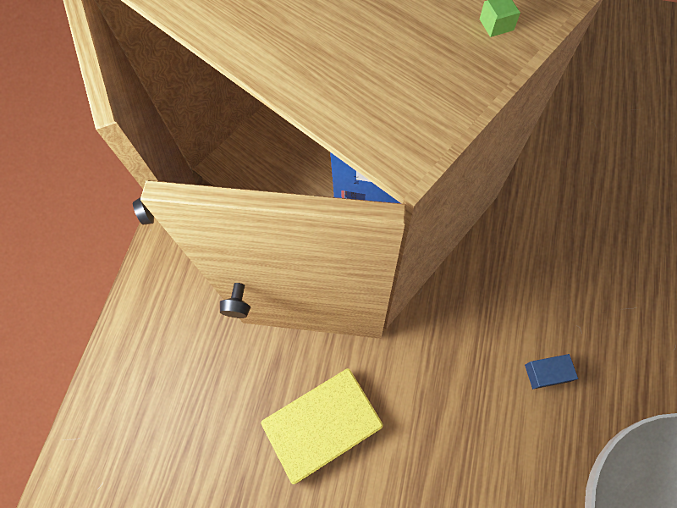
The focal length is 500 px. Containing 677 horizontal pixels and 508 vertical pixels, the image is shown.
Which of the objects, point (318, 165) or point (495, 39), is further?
point (318, 165)

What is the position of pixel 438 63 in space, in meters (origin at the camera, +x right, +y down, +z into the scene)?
(0.068, -0.130, 0.344)

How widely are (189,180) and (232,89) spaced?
128 millimetres

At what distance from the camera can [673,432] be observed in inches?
19.83

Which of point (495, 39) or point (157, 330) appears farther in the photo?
point (157, 330)

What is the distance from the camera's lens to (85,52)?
14.09 inches

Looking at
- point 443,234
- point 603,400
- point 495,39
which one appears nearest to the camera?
point 495,39

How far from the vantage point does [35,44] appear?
171.7cm

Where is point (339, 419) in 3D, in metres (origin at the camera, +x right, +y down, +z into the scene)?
(0.001, 0.174, 0.530)

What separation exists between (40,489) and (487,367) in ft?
1.65

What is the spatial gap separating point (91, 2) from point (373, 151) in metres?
0.28

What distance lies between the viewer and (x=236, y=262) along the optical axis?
398 millimetres

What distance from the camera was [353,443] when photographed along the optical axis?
52.1 cm

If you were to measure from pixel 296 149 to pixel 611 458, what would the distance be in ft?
1.67

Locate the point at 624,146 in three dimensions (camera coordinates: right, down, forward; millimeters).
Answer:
(383, -143, 674)

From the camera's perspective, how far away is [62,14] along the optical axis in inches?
69.50

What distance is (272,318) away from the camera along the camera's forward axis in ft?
1.83

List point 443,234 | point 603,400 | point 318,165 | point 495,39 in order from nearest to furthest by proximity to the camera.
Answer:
point 495,39 → point 443,234 → point 603,400 → point 318,165

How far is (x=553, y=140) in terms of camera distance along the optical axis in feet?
2.24

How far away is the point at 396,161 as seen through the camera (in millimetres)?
316

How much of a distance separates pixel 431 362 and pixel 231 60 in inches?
15.24

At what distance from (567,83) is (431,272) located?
0.36 metres
